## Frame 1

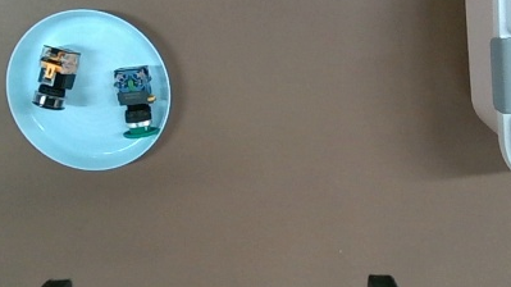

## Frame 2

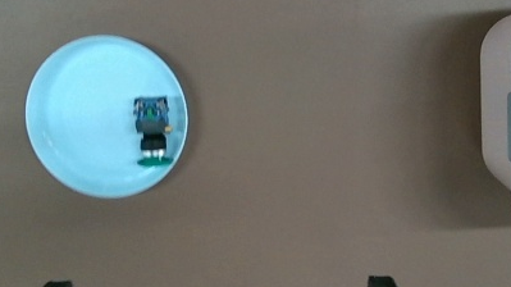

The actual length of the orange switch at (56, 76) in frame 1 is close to 2.6 inches.
